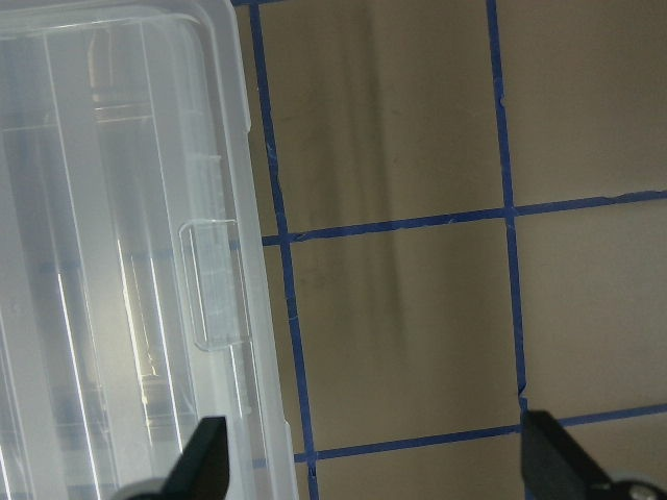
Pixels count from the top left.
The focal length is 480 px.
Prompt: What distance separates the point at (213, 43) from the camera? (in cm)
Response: 29.7 cm

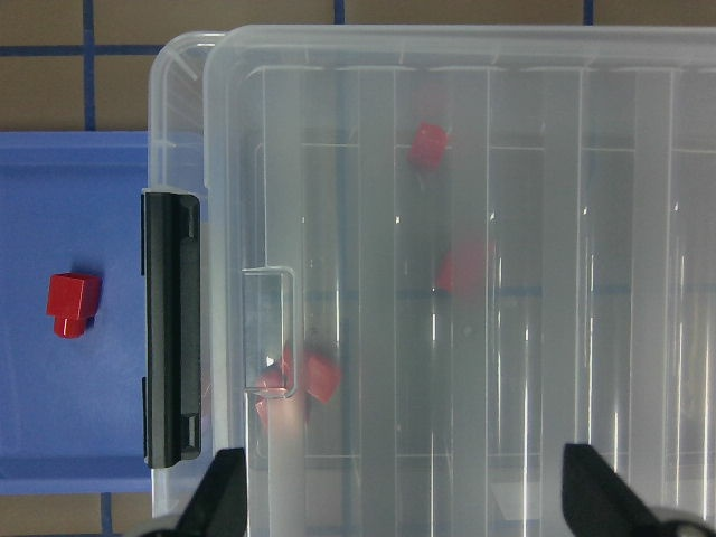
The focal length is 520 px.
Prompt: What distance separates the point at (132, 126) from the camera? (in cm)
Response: 49.2 cm

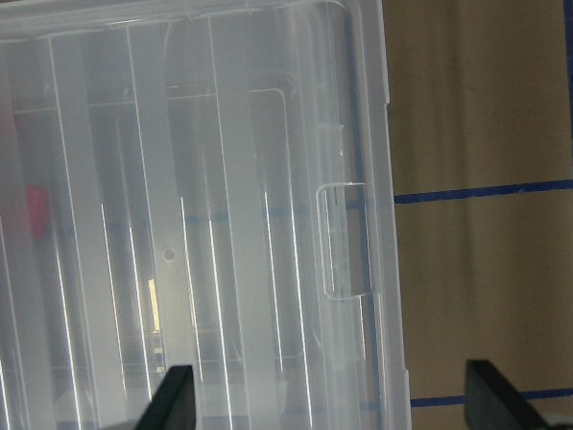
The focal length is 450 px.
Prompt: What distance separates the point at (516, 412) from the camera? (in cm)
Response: 11.2 cm

